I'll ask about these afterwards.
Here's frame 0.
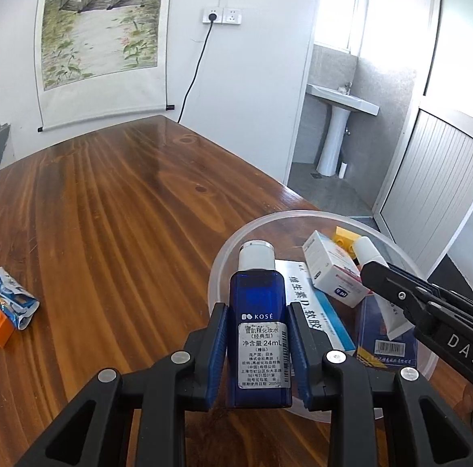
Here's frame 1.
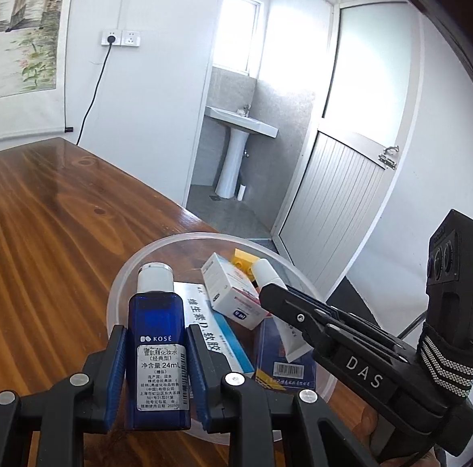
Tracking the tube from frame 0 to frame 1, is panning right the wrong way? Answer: yes
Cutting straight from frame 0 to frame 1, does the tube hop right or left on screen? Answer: left
